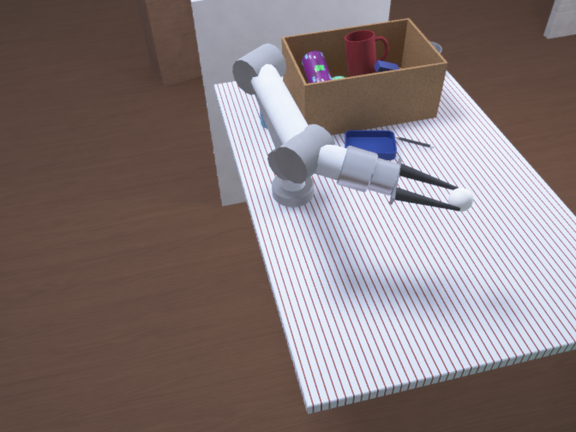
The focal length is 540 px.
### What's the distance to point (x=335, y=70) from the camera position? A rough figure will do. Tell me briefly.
From the lens, point (x=335, y=70) is about 1.7 m away.

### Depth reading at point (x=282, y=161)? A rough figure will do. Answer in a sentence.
Judging by eye, point (x=282, y=161) is 1.0 m from the camera.

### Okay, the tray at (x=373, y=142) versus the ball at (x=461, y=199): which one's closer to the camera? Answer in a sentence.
Out of the tray at (x=373, y=142) and the ball at (x=461, y=199), closest to the camera is the ball.

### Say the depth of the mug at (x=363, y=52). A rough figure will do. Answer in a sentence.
Relative to the camera, the mug at (x=363, y=52) sits at a depth of 1.5 m.

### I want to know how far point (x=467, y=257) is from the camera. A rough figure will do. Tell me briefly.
The distance from the camera to point (x=467, y=257) is 1.2 m.

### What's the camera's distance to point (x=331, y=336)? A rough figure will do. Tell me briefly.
The depth of point (x=331, y=336) is 1.1 m.

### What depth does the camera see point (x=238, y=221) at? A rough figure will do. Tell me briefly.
Point (x=238, y=221) sits 2.5 m from the camera.

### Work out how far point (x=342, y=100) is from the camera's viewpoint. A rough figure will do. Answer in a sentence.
From the viewpoint of this photo, point (x=342, y=100) is 1.4 m away.

